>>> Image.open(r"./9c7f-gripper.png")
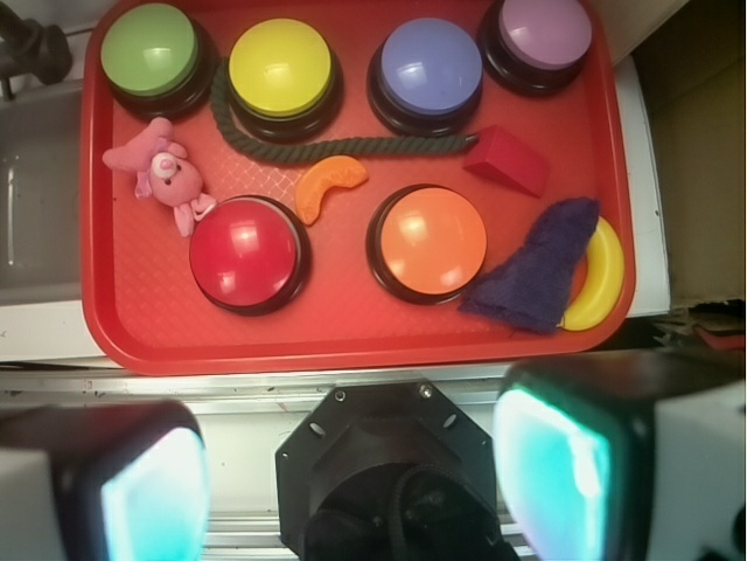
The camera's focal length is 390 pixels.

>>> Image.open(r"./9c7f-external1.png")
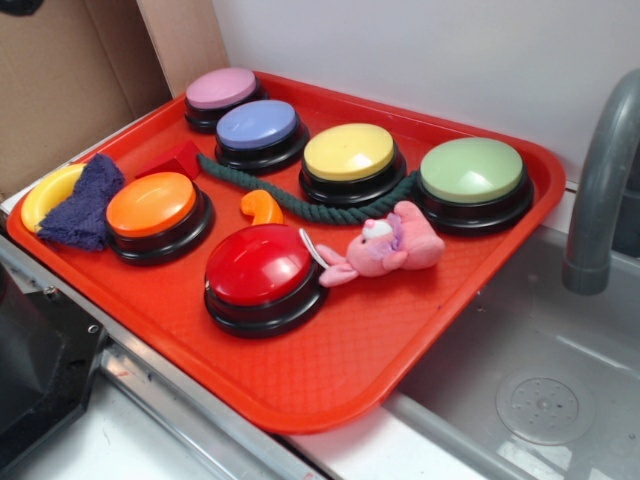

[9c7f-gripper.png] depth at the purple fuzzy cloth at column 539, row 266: 10.3in
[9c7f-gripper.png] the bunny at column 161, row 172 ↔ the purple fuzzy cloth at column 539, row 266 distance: 10.4in
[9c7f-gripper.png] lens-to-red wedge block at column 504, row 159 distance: 10.7in
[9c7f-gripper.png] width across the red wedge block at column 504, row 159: 1.4in
